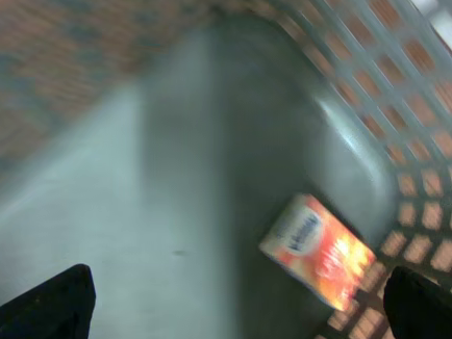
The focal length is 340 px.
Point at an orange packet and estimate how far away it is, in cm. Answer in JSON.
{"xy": [310, 243], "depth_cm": 24.5}
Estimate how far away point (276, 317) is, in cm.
25.7
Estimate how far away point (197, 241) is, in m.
0.247
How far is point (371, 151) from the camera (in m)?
0.294
